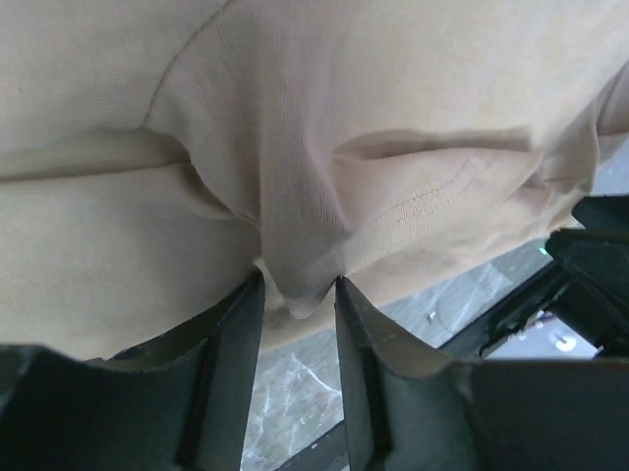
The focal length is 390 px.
estimated depth of the spot at <45, 211>: 3 in.
depth reading for the spot at <401, 321>: 10 in.
more distant: the spot at <463, 19> or the spot at <188, 97>: The spot at <463, 19>.
the spot at <370, 119> depth value: 5 in.
the spot at <426, 137> depth value: 5 in.
the spot at <269, 217> z distance from camera: 4 in.
